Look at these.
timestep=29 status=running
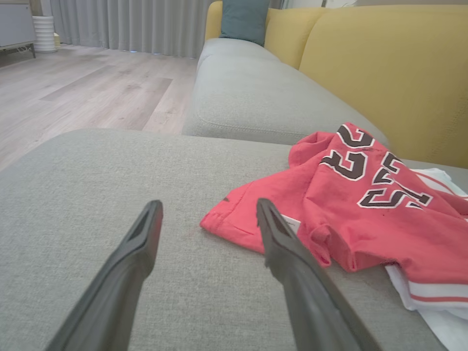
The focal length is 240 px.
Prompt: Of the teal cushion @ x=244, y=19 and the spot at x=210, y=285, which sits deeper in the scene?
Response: The teal cushion @ x=244, y=19.

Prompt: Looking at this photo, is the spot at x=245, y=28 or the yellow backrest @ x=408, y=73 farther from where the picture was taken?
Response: The spot at x=245, y=28.

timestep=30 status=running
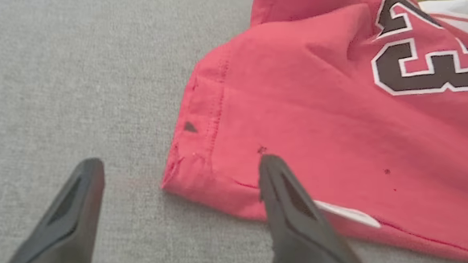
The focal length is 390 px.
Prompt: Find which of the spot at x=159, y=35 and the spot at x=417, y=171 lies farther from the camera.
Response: The spot at x=159, y=35.

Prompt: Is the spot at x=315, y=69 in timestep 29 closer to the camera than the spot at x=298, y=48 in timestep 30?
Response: Nope.

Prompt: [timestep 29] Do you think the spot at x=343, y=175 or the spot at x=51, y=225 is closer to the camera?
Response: The spot at x=51, y=225.

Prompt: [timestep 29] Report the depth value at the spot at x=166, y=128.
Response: 129.2 cm.

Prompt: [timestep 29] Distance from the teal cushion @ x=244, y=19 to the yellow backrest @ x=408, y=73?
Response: 211.7 cm.

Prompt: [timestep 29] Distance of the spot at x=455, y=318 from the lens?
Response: 19.5 cm.

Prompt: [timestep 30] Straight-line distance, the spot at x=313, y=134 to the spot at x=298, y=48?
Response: 5.2 cm.

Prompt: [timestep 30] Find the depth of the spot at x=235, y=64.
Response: 23.6 cm.

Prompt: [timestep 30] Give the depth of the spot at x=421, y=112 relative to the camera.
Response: 26.0 cm.

